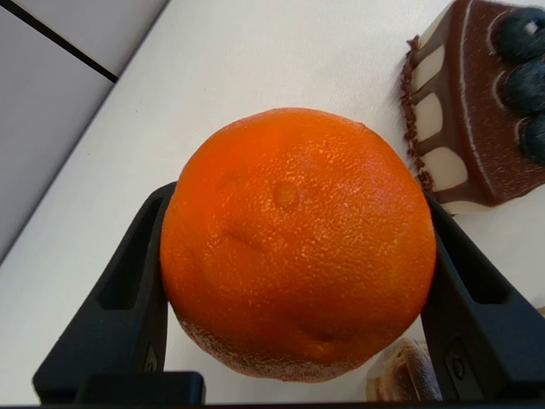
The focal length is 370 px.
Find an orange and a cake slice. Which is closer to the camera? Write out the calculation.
Orange: pixel (296, 245), depth: about 7.1 cm
Cake slice: pixel (507, 108), depth: about 11.5 cm
Depths: 7.1 < 11.5
Answer: orange
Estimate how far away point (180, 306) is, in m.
0.085
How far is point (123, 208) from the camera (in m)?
0.181
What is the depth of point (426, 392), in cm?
13.0
